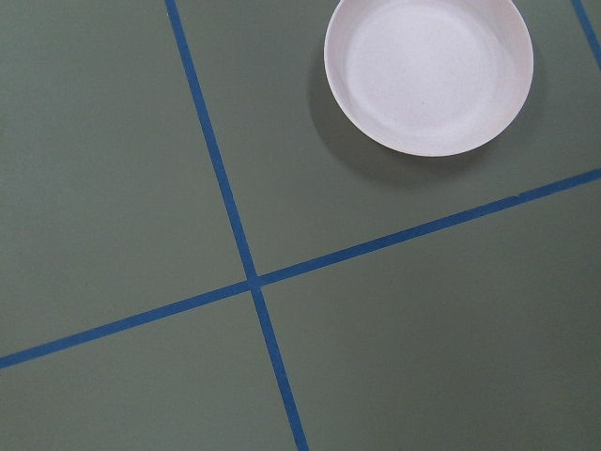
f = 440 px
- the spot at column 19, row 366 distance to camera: 41.3 cm
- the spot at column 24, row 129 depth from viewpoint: 44.0 cm
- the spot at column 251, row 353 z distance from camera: 41.3 cm
